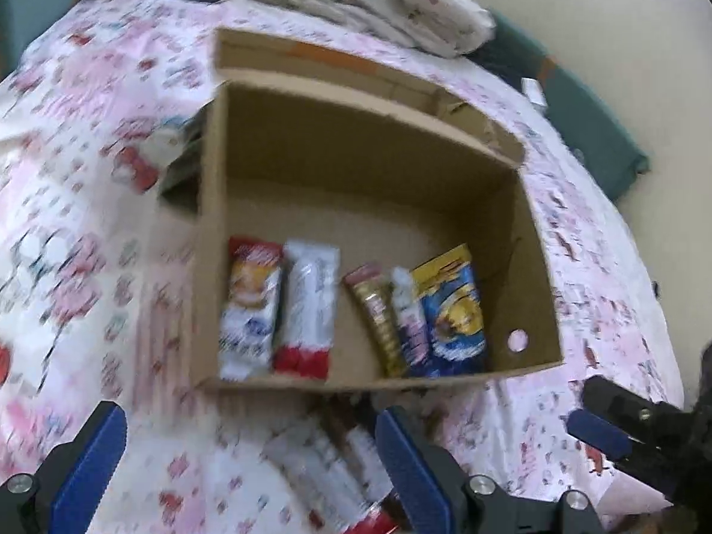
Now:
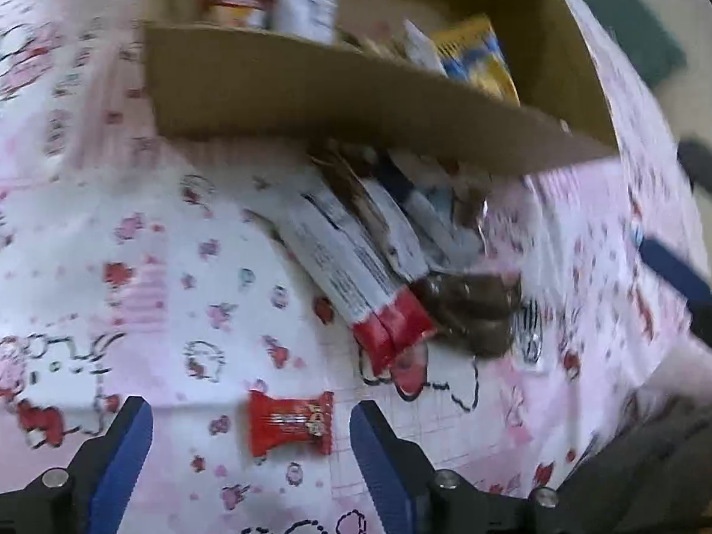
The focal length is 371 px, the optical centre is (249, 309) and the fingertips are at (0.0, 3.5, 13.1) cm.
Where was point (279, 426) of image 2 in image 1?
out of view
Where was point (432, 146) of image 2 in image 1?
[405, 386]
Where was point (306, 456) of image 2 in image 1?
out of view
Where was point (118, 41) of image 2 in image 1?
[153, 278]
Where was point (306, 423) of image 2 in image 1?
out of view
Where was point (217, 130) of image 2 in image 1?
[240, 389]
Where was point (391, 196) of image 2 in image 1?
[369, 439]
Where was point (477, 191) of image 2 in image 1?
[440, 410]
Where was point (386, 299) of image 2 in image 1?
[360, 517]
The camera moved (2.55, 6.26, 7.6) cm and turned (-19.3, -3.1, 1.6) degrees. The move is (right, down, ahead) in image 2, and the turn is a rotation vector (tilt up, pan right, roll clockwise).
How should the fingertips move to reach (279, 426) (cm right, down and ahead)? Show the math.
Match in image 1: out of view, so can't triangulate
Depth ≈ 15.3 cm
Right of the camera ≈ 1.2 cm
Down from the camera ≈ 5.0 cm
From the fingertips = (right, down, depth) - fingertips = (1.2, 5.0, 15.3) - (0.0, 3.5, 13.1) = (1.2, 1.5, 2.2) cm
Between the fingers? no
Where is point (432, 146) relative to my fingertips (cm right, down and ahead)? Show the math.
Match in image 1: (405, 386)
Lens distortion: too large to triangulate
Depth ≈ 18.8 cm
Right of the camera ≈ 11.0 cm
Down from the camera ≈ -9.9 cm
From the fingertips = (right, down, depth) - fingertips = (11.0, -9.9, 18.8) - (0.0, 3.5, 13.1) = (11.0, -13.4, 5.7) cm
Between the fingers? no
